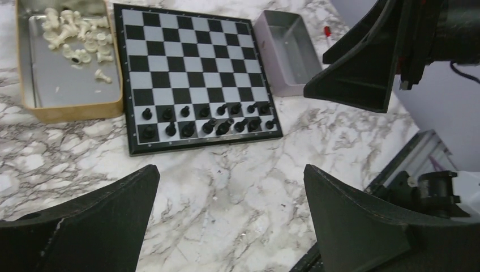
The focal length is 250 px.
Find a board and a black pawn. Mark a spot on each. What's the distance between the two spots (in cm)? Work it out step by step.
Board: at (192, 66), depth: about 45.7 cm
Black pawn: at (147, 113), depth: about 38.6 cm
Gap in the image plane: about 11.0 cm
Depth gap = 45.7 - 38.6 = 7.1 cm
Total distance = sqrt(gap in the image plane^2 + depth gap^2) = sqrt(11.0^2 + 7.1^2) = 13.1 cm
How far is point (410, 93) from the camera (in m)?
0.714
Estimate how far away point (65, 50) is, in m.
0.379
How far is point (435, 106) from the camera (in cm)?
68.3
